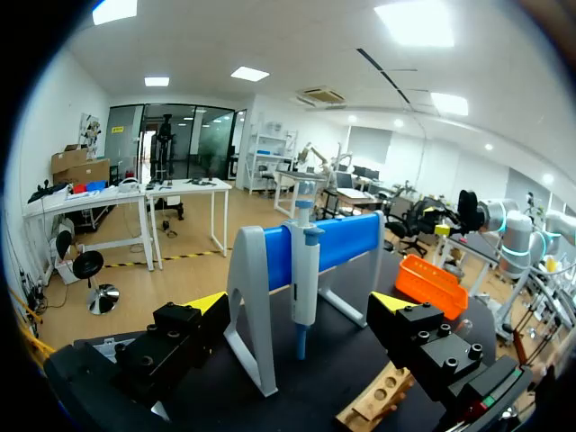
range to pixel (308,105):
4.5 metres.
pixel (336,339) distance from pixel (204,317):
0.4 metres.
pixel (314,84) depth estimate:
2.9 metres.
range to pixel (349,282):
0.6 metres.
camera range to pixel (336,339):
0.4 metres.
camera range gap pixel (359,160) over pixel (368,74):
3.7 metres.
Euclidean distance pixel (349,282) to pixel (308,105):
5.2 metres.
